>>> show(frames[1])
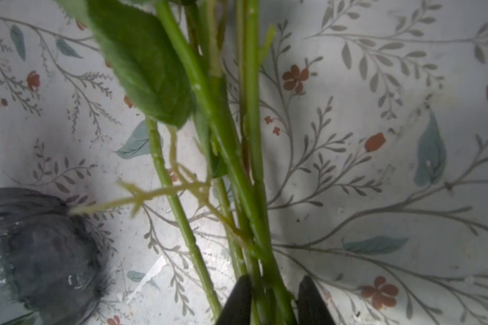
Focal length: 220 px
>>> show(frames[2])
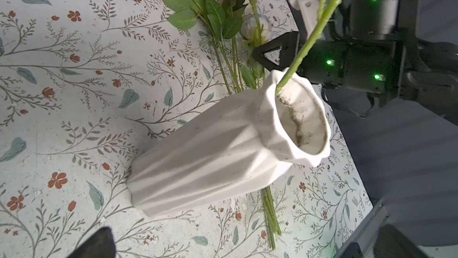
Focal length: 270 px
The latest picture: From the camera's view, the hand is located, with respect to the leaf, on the right.
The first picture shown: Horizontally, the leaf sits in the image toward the right.
